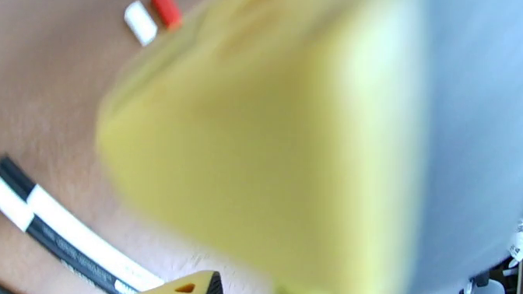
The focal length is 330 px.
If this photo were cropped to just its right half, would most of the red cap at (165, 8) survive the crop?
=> no
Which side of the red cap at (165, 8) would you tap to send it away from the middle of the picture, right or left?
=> right
